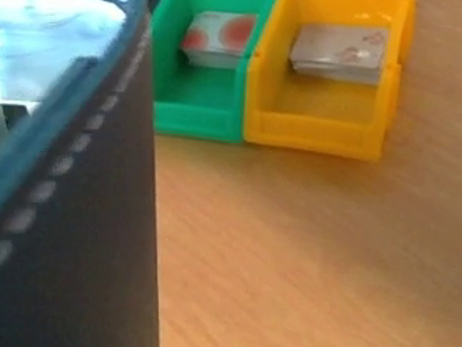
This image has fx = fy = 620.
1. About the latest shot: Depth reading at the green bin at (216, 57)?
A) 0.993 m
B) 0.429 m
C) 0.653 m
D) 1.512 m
C) 0.653 m
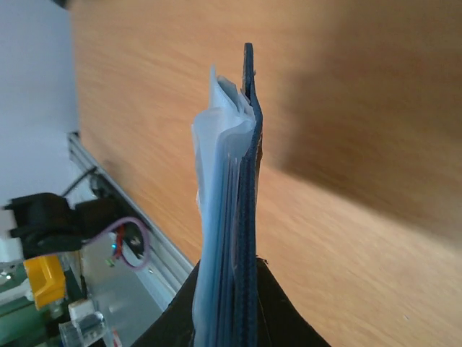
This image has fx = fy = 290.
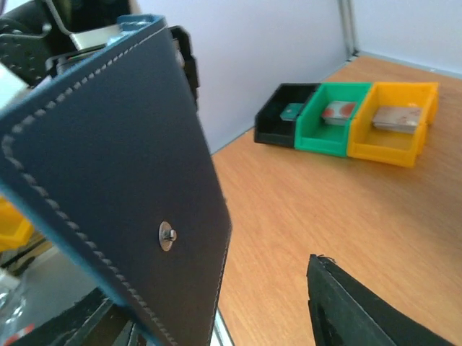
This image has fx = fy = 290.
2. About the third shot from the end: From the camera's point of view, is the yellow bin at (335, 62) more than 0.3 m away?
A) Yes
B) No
A) Yes
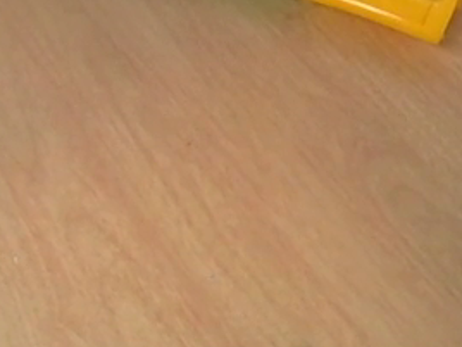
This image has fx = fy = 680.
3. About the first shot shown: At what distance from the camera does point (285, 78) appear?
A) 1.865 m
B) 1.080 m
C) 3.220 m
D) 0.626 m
D) 0.626 m
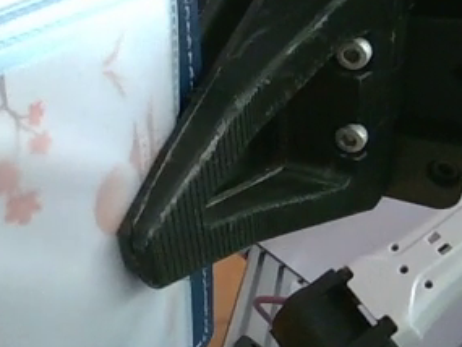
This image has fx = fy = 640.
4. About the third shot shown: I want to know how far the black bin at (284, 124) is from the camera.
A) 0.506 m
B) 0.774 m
B) 0.774 m
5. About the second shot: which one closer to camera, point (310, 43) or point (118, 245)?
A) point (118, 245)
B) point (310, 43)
B) point (310, 43)
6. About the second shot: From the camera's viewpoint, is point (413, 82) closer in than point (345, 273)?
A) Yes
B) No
A) Yes
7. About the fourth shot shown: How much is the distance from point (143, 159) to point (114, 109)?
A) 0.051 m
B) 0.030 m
A) 0.051 m
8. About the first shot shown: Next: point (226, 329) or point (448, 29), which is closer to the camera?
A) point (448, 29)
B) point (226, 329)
B) point (226, 329)
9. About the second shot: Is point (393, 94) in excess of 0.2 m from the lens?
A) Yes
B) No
B) No
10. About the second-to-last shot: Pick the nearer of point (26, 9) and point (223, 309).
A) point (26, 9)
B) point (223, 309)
B) point (223, 309)
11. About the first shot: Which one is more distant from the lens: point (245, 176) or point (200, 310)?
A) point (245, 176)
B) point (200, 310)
A) point (245, 176)
